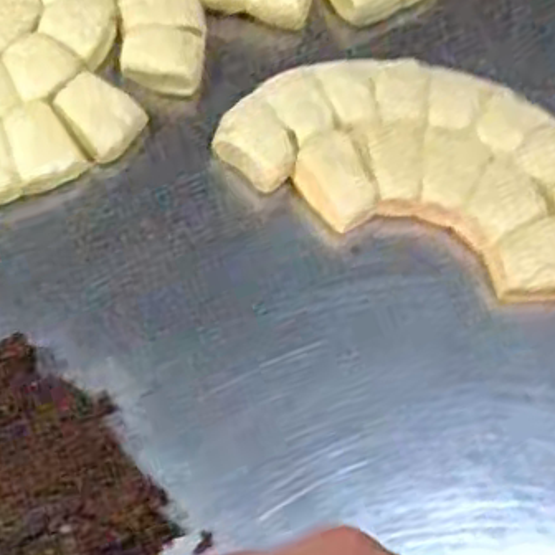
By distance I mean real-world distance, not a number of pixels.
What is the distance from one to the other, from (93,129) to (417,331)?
0.850ft

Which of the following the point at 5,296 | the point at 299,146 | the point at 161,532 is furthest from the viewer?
the point at 299,146

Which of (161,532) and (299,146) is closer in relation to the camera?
(161,532)

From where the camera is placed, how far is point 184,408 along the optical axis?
0.582 m

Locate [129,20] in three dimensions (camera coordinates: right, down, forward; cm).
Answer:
(-11.2, -19.6, 70.3)

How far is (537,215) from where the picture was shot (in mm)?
658

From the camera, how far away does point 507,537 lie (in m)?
0.574

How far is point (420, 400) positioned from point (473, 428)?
1.41 inches

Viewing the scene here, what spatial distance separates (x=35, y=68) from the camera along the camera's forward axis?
0.666 m

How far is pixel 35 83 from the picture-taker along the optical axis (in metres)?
0.658

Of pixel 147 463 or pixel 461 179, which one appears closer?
pixel 147 463

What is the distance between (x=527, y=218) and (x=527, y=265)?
33mm

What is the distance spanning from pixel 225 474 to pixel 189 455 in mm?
25

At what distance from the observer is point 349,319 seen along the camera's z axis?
0.631m

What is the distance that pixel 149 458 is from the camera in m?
0.555

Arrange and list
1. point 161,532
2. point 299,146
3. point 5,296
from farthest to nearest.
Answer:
1. point 299,146
2. point 5,296
3. point 161,532

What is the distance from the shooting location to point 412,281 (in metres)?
0.647

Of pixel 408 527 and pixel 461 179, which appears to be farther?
pixel 461 179

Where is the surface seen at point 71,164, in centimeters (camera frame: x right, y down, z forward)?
(-14.2, -7.8, 63.4)

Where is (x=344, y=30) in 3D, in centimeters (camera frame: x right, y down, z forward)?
(5.2, -19.5, 74.9)

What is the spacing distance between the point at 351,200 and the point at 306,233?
39 millimetres

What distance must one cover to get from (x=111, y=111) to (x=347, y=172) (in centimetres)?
17.1

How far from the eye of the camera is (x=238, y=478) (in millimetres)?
566
